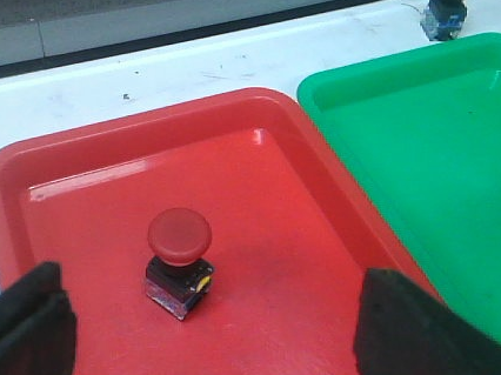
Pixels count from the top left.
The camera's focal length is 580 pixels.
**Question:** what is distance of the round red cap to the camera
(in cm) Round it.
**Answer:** 34cm

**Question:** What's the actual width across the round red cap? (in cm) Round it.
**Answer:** 4cm

